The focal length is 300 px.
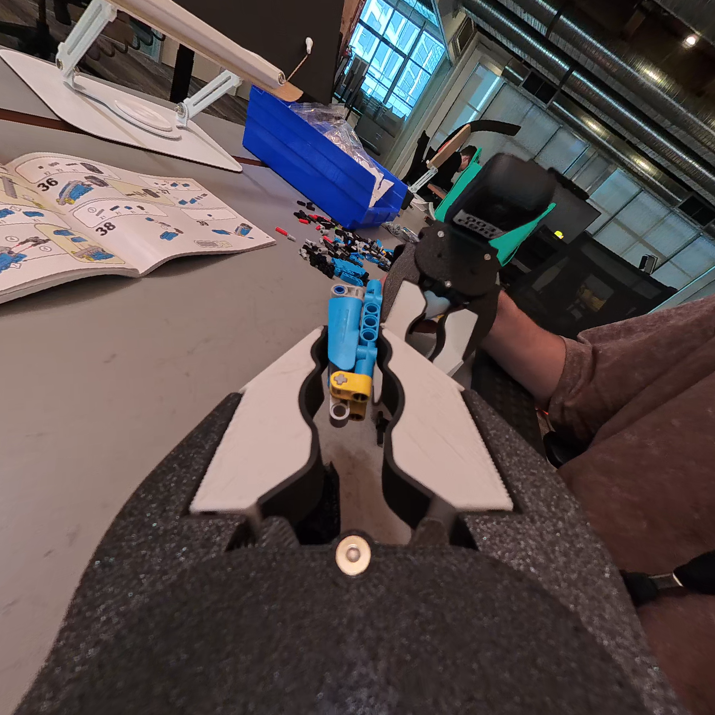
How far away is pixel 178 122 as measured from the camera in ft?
1.50

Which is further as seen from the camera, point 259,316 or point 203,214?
point 203,214

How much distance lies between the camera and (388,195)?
2.280 feet

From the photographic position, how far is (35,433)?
0.433ft

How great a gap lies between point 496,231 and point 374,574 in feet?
0.79

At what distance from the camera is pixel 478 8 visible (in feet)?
14.39

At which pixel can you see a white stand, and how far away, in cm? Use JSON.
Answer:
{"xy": [113, 110], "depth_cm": 37.6}

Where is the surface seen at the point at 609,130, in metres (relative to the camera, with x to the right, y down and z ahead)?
(4.098, -3.715, 4.978)

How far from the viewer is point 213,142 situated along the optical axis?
1.613ft

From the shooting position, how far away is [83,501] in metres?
0.12

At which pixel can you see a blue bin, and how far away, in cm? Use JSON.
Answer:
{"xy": [308, 160], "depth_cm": 53.5}

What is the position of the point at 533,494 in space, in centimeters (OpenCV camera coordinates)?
(3.8, 2.9, 6.5)

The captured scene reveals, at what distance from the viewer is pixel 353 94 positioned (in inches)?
137.22

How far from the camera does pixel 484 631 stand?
43 millimetres

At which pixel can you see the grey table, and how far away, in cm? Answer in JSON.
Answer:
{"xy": [133, 389], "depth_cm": 16.7}

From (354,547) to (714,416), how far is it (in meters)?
0.34

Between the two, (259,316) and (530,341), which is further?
(530,341)

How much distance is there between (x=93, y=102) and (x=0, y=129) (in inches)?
6.53

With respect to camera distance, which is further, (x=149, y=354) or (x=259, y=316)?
(x=259, y=316)

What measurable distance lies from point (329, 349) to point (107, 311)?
0.16 m

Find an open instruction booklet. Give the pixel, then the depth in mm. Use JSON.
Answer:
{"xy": [113, 215], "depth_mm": 233}
